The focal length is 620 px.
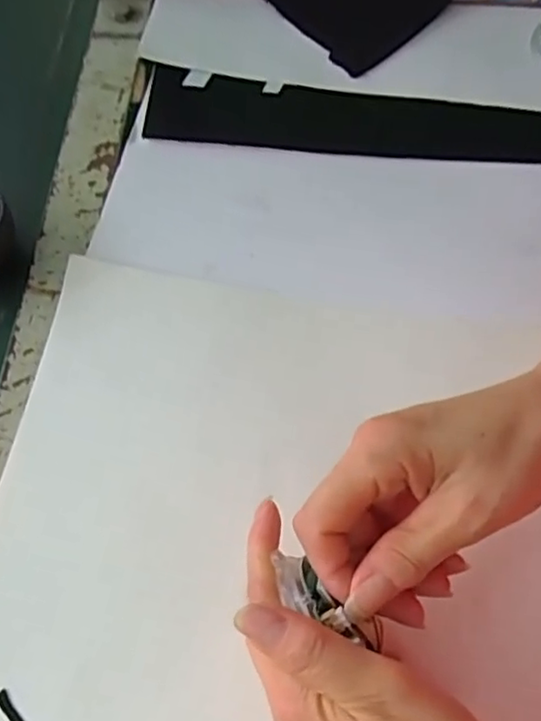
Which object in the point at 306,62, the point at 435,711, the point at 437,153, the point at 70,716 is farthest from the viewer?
the point at 306,62

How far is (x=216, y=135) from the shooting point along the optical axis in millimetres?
427

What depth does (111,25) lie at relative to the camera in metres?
0.499

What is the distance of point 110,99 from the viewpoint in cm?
46.2

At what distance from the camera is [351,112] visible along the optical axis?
0.447 metres

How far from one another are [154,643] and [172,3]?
44.2 cm

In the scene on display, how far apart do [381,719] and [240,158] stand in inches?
13.38

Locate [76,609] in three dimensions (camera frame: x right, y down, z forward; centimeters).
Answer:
(-10.1, 13.0, 30.3)

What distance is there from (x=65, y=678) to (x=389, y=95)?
1.351ft

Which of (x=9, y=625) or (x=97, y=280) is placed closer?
(x=9, y=625)

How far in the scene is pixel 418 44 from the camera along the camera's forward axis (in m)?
0.462

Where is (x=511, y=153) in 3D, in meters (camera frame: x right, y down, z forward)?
(0.150, -0.125, 0.417)

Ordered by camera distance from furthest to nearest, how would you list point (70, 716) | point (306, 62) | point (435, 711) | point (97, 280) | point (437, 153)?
point (306, 62), point (437, 153), point (97, 280), point (70, 716), point (435, 711)

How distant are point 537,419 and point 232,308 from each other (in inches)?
7.76

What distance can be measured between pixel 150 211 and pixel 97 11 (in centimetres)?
19.3

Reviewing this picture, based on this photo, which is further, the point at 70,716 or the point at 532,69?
the point at 532,69

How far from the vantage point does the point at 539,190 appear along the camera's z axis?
0.427 metres

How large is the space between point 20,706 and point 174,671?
0.075 metres

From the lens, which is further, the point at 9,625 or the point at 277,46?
the point at 277,46

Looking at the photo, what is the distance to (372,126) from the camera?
0.434 meters

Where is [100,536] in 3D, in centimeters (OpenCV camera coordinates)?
(-9.3, 9.7, 32.5)

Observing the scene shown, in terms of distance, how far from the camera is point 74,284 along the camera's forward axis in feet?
1.237

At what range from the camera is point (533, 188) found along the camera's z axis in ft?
1.402
